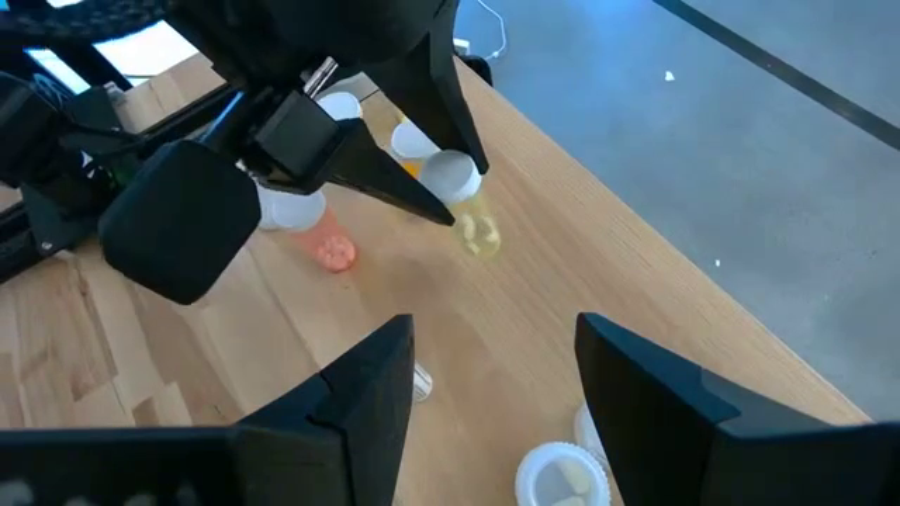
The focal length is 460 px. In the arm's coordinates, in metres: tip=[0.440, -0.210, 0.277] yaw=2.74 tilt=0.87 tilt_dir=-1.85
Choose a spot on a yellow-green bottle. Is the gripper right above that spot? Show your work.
Yellow-green bottle: at (447, 176)
Spot straight below the gripper: (518, 420)
Offset right in the picture ≈ -0.025 m
Offset up in the picture ≈ 0.094 m
Picture right, in the arm's axes = (cos(yaw), sin(yaw)) = (cos(2.74), sin(2.74)) = (-0.920, 0.391)
Picture up, in the arm's axes = (-sin(yaw), cos(yaw)) = (-0.391, -0.920)
Move = offset right · picture right + offset up · picture up = -0.025 · (-0.920, 0.391) + 0.094 · (-0.391, -0.920) = (-0.014, -0.096) m
Goal = tip + move = (0.440, -0.210) + (-0.014, -0.096) = (0.426, -0.306) m
Distance to move = √((-0.014)² + (-0.096)²) = 0.097 m
Lined up (within 0.02 m)? 0.097 ≥ 0.02, so no
